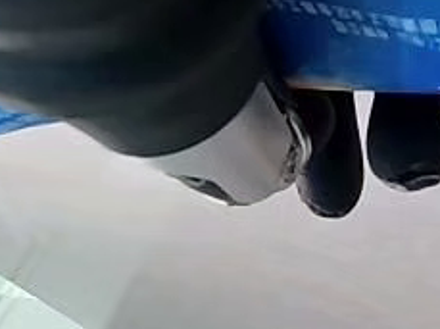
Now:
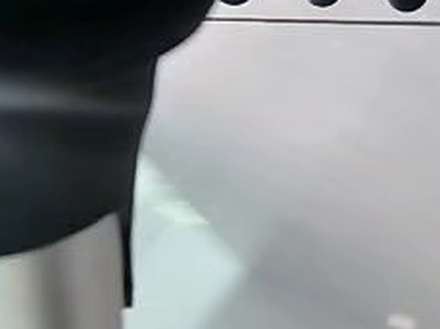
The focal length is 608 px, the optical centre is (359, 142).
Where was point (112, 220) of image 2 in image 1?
on the gripper
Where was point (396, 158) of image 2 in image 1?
hidden
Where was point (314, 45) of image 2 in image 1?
hidden
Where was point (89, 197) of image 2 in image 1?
on the gripper
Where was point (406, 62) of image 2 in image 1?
hidden
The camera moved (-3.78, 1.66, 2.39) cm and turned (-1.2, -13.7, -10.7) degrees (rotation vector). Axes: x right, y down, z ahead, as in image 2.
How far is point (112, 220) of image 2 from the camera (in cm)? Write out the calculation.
In image 1: it moves with the camera, so can't triangulate
Depth by eye ≈ 6.6 cm
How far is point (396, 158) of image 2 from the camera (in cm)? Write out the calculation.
In image 1: hidden, so can't triangulate
Depth by eye ≈ 92.7 cm
